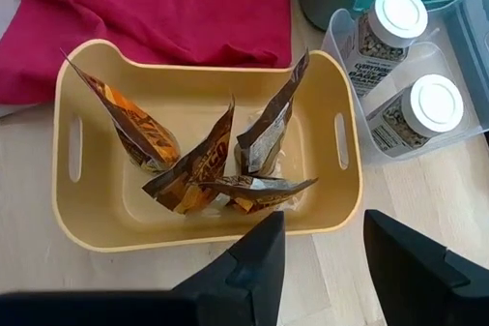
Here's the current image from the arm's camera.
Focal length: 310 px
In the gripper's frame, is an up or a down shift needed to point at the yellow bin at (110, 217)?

Go down.

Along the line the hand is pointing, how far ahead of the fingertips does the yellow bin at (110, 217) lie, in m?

The yellow bin at (110, 217) is 0.125 m ahead.

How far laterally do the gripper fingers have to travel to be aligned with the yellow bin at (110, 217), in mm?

Looks like 155 mm to the left.

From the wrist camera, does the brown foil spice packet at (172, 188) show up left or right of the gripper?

Left, judging by the image.

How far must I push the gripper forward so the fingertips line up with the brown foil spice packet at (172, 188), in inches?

I'd say 2.6 in.

